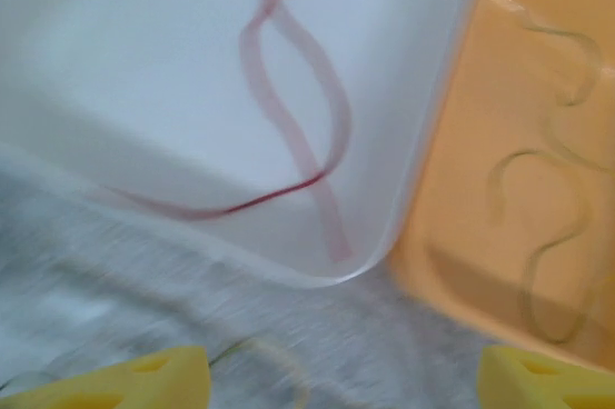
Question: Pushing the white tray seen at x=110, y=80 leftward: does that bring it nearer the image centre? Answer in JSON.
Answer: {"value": "no"}

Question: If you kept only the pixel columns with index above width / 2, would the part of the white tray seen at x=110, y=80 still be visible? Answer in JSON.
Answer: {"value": "no"}

